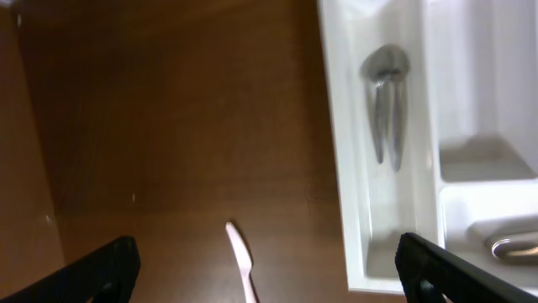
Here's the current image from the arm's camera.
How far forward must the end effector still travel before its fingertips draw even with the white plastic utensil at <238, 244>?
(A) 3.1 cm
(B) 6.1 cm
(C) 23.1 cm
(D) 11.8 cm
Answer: (C)
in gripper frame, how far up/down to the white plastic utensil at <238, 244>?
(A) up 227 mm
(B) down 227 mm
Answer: (B)
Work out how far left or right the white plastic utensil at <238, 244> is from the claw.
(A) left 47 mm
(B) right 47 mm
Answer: (A)
